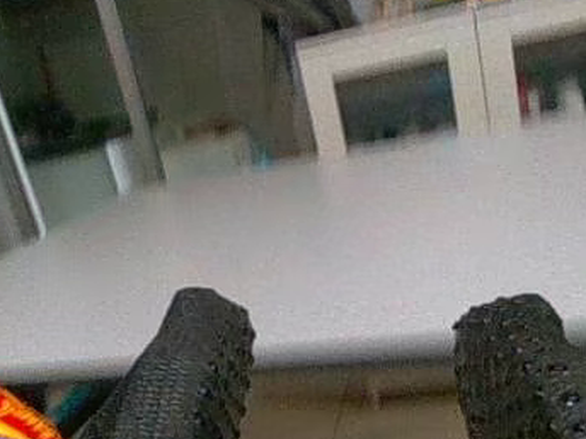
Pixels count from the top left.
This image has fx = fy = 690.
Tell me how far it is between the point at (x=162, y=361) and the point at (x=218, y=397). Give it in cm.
0.8

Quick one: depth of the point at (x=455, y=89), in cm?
125.4

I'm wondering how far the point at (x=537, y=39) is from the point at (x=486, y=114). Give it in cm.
15.2

